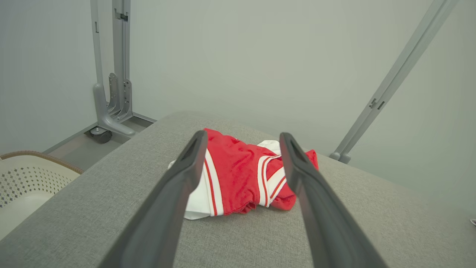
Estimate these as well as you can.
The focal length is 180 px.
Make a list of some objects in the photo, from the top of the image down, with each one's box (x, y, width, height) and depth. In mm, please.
gray metal partition stand: [329, 0, 129, 164], 545 mm
gray metal partition stand: [90, 0, 45, 136], 736 mm
red and white garment: [184, 128, 112, 92], 261 mm

